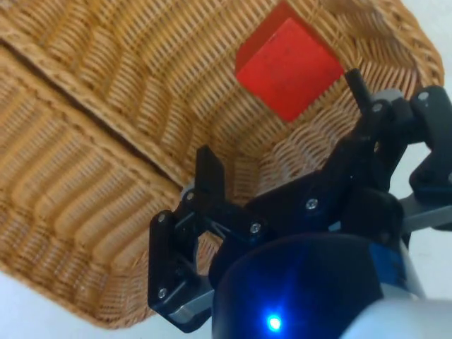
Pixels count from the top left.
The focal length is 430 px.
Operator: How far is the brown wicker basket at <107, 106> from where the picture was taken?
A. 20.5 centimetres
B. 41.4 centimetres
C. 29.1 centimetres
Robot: C
